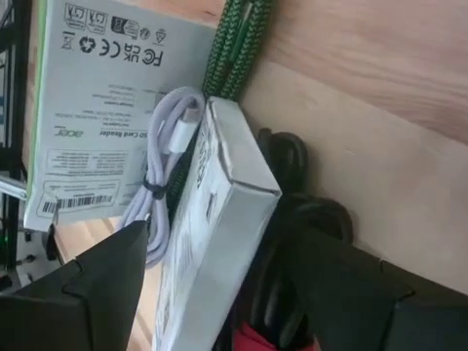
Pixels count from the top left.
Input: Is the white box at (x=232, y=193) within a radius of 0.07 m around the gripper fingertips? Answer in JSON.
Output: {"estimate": true}
